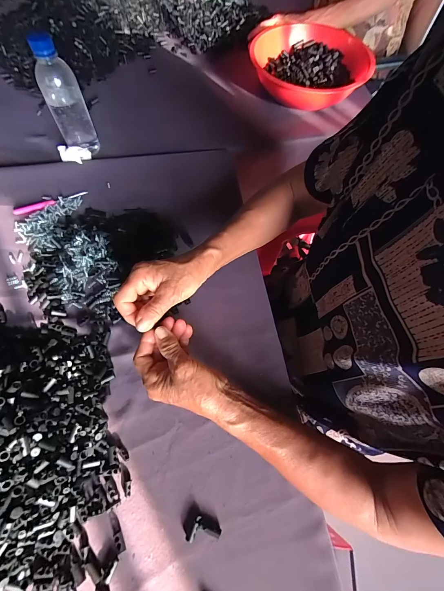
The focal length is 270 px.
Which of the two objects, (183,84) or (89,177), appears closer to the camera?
(89,177)

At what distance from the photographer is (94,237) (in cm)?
42.9

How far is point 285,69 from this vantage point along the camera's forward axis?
0.600 m

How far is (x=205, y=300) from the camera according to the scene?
40.7cm

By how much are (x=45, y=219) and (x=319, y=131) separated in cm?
55.5

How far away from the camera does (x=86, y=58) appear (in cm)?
63.8

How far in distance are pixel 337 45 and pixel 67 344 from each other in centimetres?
80.1

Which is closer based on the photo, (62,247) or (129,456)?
(129,456)

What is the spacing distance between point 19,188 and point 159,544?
1.823ft

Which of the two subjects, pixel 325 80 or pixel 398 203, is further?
pixel 325 80

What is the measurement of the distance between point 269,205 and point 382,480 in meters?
0.338

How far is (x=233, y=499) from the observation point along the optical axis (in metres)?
0.309

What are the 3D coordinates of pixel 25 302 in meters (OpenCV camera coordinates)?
(-0.278, 0.010, 0.387)

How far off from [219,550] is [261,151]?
2.105 ft

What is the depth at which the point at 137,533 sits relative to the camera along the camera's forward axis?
292mm

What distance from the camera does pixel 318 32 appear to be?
603 millimetres

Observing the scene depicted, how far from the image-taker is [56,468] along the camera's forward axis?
0.280 m

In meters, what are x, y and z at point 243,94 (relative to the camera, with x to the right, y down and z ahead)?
(0.049, -0.459, 0.625)

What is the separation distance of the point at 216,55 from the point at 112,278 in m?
0.655

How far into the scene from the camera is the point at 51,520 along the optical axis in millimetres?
273

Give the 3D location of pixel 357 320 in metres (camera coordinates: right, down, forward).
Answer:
(0.139, 0.025, 0.281)

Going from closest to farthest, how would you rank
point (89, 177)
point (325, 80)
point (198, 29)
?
1. point (89, 177)
2. point (325, 80)
3. point (198, 29)

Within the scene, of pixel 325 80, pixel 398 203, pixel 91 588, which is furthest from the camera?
pixel 325 80
